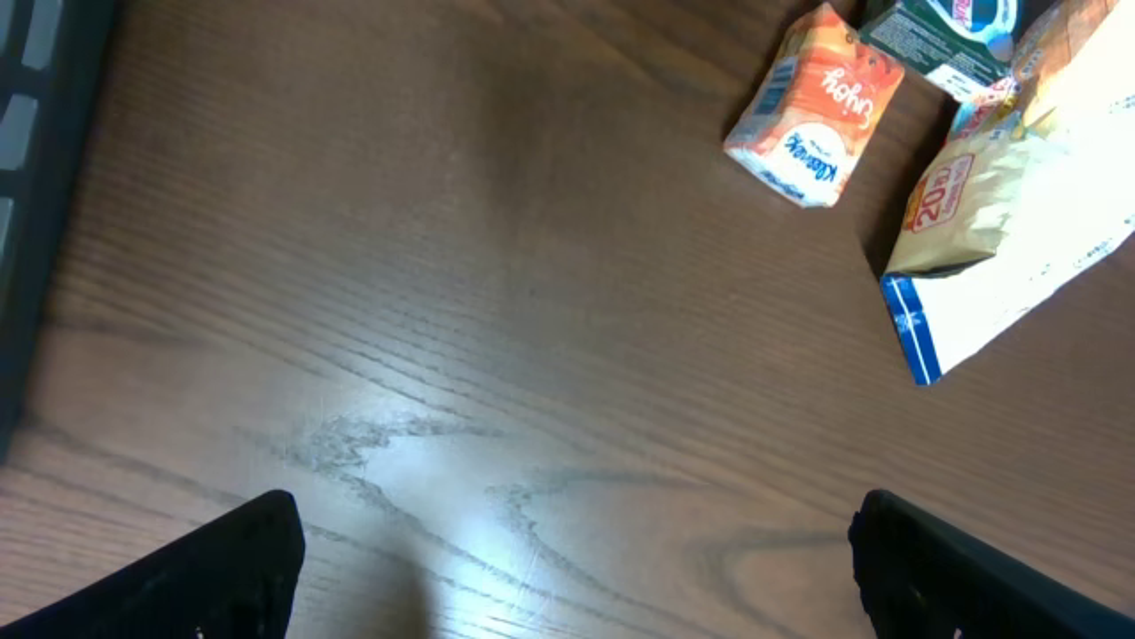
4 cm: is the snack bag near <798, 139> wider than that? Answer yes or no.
Yes

